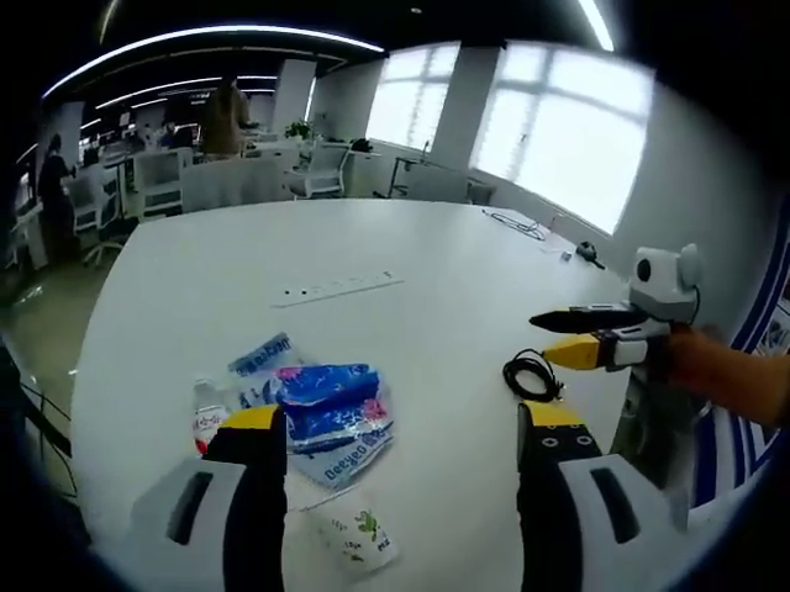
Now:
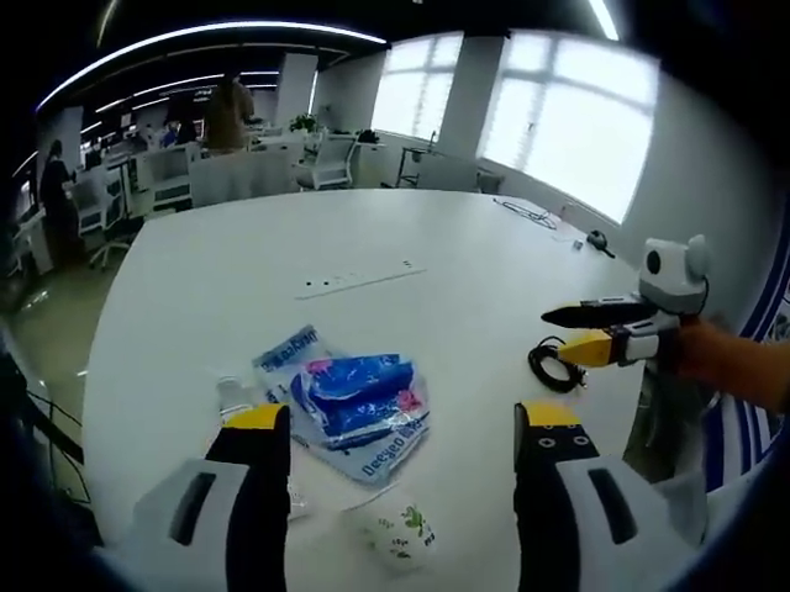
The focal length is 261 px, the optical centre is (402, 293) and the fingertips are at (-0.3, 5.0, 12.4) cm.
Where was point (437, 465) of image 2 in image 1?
[400, 473]
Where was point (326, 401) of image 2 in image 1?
[293, 407]
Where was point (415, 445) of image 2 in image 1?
[378, 453]
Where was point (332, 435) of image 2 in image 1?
[297, 440]
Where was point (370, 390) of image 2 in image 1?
[337, 398]
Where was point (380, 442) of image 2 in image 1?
[344, 448]
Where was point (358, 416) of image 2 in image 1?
[324, 422]
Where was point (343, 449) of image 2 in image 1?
[308, 453]
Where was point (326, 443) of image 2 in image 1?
[292, 446]
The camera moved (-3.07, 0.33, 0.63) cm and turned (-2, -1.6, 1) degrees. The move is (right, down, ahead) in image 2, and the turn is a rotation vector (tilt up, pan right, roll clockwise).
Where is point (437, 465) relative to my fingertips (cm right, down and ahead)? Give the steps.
Match in image 1: (400, 473)
Lens distortion: too large to triangulate
Depth by eye ≈ 24.9 cm
Right of the camera ≈ 4.0 cm
Down from the camera ≈ 19.6 cm
Offset = (right, down, depth) − fingertips = (4.0, 19.6, 24.9) − (-0.3, 5.0, 12.4) = (4.3, 14.6, 12.5) cm
Would closing now pinch that exact spot? no
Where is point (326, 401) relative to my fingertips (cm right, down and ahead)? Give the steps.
Match in image 1: (293, 407)
Lens distortion: too large to triangulate
Depth by eye ≈ 25.4 cm
Right of the camera ≈ -8.1 cm
Down from the camera ≈ 11.5 cm
Offset = (right, down, depth) − fingertips = (-8.1, 11.5, 25.4) − (-0.3, 5.0, 12.4) = (-7.8, 6.5, 13.0) cm
Would closing now pinch that exact spot? no
